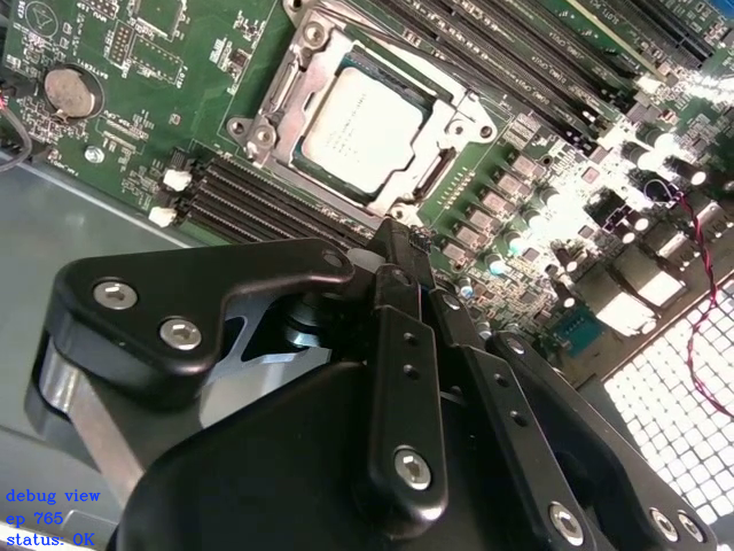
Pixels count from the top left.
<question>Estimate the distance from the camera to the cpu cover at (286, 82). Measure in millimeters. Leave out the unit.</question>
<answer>185</answer>
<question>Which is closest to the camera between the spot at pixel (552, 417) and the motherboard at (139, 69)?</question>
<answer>spot at pixel (552, 417)</answer>
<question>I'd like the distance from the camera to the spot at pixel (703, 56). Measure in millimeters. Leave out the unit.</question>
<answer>172</answer>
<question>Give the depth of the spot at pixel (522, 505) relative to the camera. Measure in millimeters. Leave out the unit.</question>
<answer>65</answer>
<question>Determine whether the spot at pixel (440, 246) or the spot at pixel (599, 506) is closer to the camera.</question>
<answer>spot at pixel (599, 506)</answer>
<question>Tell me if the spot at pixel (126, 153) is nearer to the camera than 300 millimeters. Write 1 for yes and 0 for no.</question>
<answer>1</answer>
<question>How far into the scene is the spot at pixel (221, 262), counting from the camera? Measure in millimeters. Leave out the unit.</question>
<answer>93</answer>
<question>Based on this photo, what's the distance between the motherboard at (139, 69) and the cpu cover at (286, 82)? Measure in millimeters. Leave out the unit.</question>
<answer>63</answer>
